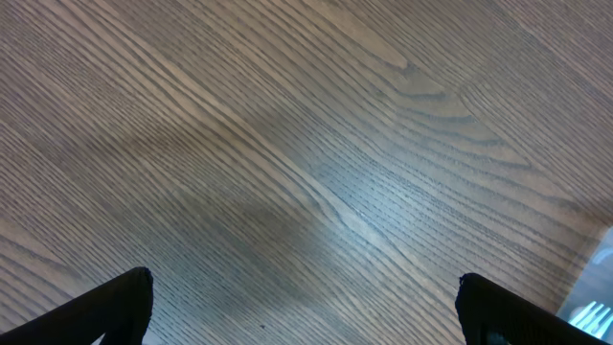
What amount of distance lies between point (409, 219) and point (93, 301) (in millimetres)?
216

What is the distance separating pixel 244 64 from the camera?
9.41 inches

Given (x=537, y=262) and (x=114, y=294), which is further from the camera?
(x=537, y=262)

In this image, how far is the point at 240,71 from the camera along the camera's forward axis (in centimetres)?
23.8

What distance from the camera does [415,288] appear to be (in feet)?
0.790

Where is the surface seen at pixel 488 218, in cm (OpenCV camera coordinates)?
(14.7, 3.7, 24.9)

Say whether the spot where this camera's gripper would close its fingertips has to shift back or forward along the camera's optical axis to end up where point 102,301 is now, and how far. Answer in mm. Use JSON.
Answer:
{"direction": "back", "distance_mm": 23}

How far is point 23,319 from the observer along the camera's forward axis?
0.710 ft

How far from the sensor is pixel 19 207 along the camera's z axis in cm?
22.0

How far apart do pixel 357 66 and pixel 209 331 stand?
230 mm

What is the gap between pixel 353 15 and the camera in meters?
0.249

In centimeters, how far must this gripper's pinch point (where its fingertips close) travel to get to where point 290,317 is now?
15.6

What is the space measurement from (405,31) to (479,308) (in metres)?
0.229

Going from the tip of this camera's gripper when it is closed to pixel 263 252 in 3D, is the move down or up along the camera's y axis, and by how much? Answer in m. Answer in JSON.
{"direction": "down", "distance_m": 0.025}

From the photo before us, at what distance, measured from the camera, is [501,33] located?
258mm

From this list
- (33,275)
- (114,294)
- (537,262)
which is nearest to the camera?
(114,294)

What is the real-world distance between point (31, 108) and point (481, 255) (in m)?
0.359

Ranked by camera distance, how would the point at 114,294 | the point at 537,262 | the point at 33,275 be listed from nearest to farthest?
1. the point at 114,294
2. the point at 33,275
3. the point at 537,262

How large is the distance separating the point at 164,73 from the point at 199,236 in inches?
4.92

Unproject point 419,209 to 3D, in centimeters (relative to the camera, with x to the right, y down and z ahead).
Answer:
(8.8, 2.8, 24.5)

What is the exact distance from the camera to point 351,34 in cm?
24.8

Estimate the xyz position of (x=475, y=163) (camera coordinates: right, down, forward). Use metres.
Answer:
(0.136, -0.008, 0.251)

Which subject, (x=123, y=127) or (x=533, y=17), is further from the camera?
(x=533, y=17)

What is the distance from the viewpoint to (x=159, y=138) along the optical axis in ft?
0.755

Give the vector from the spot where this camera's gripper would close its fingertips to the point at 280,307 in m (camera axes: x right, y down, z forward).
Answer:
(-0.019, 0.066, 0.136)

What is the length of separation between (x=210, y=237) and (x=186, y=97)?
10.6cm

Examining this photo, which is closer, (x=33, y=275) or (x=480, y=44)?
(x=33, y=275)
